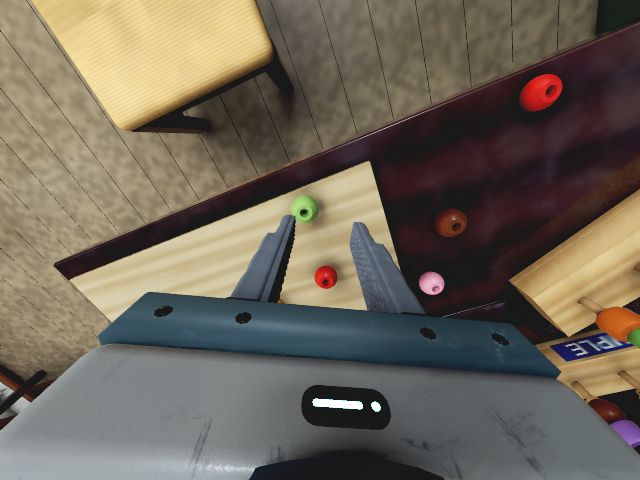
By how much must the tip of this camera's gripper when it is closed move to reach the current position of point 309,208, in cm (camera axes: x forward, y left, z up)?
(3.0, 1.4, 2.5)

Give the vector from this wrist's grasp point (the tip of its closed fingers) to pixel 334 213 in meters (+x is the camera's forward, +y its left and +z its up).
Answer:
(0.060, -0.014, 0.023)

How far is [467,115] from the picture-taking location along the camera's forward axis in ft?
0.77

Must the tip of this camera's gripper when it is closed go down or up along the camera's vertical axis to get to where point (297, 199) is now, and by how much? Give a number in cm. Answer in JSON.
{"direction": "up", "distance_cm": 3.5}

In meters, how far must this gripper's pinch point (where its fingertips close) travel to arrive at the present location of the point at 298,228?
0.07

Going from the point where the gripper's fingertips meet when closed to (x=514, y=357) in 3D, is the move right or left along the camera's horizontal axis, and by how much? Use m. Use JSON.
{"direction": "right", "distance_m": 0.055}

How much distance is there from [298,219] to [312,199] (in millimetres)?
26

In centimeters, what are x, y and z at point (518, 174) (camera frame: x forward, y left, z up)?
(25.9, -22.7, 7.5)

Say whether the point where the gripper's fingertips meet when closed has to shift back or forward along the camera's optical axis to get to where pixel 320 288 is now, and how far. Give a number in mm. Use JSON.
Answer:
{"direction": "forward", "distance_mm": 105}

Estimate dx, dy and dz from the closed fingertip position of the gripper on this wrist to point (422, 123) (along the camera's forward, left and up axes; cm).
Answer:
(2.9, -10.4, 11.3)

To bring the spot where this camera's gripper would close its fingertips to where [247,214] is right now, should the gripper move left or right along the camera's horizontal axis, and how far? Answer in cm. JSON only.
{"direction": "left", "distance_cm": 8.9}

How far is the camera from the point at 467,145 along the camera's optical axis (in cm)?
24.6

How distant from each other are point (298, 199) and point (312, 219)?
0.086 feet

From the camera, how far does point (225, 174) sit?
3.224ft

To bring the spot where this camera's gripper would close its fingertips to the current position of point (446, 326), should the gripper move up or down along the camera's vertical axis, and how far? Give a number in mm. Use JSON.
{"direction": "down", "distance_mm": 38}

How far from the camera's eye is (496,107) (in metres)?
0.23

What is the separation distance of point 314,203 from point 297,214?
0.02m

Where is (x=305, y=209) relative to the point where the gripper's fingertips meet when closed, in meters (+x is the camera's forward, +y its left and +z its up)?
(0.033, 0.018, 0.024)

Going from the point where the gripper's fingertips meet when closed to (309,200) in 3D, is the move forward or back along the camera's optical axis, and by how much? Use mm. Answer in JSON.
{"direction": "forward", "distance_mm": 32}

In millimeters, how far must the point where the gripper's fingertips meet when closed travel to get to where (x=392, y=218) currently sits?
114
